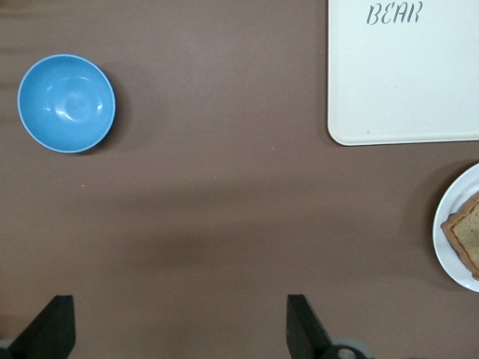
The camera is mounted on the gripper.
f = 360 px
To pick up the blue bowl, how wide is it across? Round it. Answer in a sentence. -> Measured across, the blue bowl comes to 13 centimetres.
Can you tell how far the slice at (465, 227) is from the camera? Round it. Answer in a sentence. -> The estimated depth of the slice at (465, 227) from the camera is 54 centimetres.
